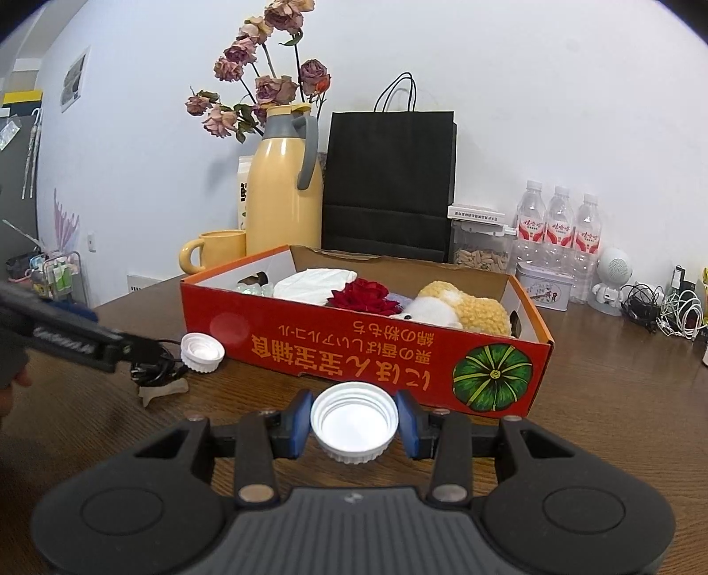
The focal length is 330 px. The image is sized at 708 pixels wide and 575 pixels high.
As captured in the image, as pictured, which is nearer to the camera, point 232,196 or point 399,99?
point 399,99

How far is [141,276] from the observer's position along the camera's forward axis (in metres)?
1.12

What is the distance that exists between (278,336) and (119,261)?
4.403ft

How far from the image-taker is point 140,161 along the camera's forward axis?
942mm

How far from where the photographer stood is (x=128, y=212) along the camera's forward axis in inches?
41.10

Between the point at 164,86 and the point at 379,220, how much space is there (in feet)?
3.22

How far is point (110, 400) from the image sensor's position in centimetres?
21.8

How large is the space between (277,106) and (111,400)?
514 millimetres

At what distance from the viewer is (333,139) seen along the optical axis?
0.60 meters

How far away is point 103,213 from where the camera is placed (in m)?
1.12

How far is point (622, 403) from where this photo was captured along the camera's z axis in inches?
9.59

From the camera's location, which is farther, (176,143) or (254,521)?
(176,143)

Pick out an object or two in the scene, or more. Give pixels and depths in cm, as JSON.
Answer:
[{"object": "ribbed white plastic cap", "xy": [354, 423], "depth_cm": 13.1}]

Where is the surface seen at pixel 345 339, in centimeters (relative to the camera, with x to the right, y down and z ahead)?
(-0.7, 1.5, 24.8)

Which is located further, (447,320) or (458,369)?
(447,320)

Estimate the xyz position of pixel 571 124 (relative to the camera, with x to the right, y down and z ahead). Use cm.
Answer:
(45.5, -41.0, 48.8)

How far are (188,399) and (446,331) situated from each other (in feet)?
0.68

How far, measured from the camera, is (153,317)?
38.6 centimetres
